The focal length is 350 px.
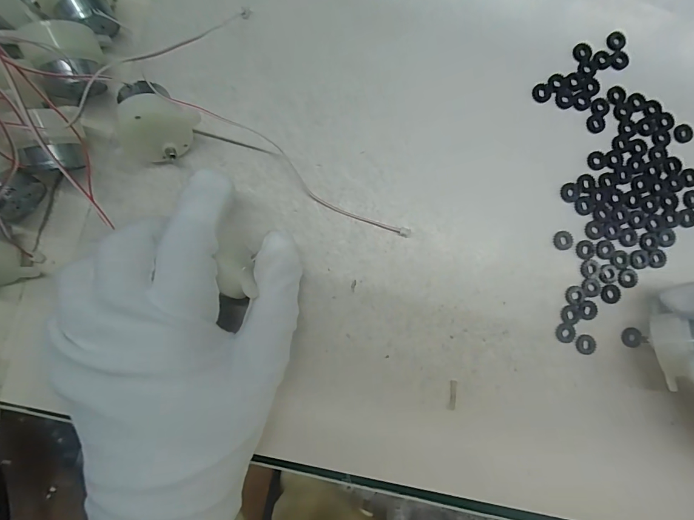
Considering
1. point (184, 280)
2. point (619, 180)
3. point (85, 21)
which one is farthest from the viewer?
point (619, 180)

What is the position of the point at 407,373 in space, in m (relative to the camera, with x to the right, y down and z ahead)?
(0.032, 0.061, 0.188)

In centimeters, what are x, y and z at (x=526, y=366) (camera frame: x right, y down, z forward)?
(9.8, 5.8, 19.3)

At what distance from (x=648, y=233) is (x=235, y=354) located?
0.233 m

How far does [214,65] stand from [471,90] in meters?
0.145

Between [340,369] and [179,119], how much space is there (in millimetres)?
149

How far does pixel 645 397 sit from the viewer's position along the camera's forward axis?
193 millimetres

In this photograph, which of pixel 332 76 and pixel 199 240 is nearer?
pixel 199 240

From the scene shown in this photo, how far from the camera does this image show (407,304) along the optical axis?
19.3 cm

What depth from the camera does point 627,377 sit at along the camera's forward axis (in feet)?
0.639

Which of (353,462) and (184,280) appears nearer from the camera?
(184,280)

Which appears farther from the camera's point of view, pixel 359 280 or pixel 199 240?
pixel 359 280

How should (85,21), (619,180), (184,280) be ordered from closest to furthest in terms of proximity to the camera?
(184,280) < (85,21) < (619,180)

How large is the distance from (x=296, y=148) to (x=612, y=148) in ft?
0.595

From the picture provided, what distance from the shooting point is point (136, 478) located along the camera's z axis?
0.444 ft

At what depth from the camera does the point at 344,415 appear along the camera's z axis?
7.32 inches

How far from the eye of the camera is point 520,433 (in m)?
0.190

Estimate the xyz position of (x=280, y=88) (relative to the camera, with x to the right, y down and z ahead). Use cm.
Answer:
(-3.7, -9.5, 19.6)

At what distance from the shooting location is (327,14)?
19.7 cm

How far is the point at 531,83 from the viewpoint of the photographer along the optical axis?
0.203m

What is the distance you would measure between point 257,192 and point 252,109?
1.81 inches

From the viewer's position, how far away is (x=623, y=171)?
0.203m

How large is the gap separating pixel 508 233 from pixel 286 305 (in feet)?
0.420
